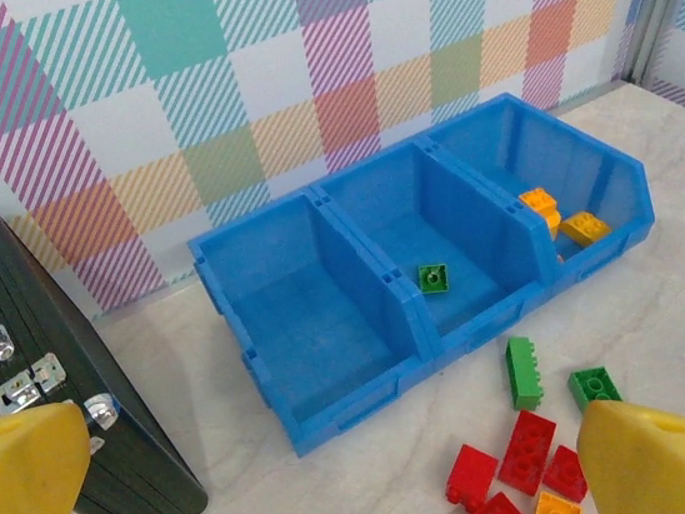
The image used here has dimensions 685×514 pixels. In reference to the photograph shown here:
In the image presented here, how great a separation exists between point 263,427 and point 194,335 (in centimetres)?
15.2

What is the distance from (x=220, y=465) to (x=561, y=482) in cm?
30.8

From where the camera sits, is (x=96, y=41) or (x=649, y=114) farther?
(x=649, y=114)

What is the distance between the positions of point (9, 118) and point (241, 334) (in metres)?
0.30

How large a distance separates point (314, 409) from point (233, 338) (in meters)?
0.14

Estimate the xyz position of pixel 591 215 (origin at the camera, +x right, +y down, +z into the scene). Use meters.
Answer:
(0.305, -0.051, 0.606)

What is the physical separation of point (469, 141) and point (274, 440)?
17.45 inches

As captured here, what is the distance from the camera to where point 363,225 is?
2.103 ft

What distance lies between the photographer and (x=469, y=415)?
481 millimetres

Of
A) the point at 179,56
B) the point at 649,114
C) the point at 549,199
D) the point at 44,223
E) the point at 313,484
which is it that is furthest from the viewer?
the point at 649,114

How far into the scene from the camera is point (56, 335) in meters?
0.33

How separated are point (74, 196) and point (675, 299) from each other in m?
0.67

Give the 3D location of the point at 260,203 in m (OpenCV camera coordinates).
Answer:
(-0.111, -0.073, 0.664)

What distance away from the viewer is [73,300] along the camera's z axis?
0.61m

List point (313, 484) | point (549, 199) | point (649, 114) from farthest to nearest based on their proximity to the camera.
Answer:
point (649, 114), point (549, 199), point (313, 484)

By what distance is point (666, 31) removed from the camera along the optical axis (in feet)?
2.64

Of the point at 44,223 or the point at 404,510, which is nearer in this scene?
the point at 404,510

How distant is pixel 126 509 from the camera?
1.144 feet

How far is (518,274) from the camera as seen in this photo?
533 mm

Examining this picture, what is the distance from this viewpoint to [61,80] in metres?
0.46

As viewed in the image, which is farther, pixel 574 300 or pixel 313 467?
pixel 574 300

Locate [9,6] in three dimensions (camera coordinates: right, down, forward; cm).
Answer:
(-28.5, -21.4, 40.1)

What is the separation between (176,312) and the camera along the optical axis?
0.61 meters
